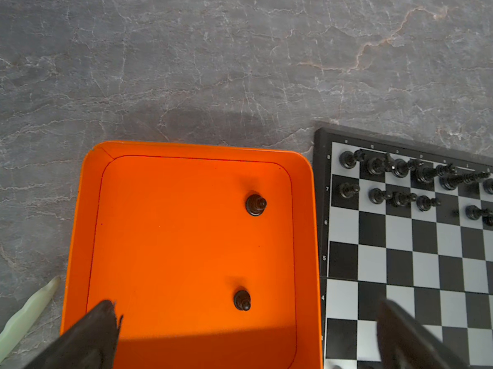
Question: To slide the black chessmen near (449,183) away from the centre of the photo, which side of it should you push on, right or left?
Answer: left

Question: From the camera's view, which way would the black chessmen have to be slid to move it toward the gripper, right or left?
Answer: left

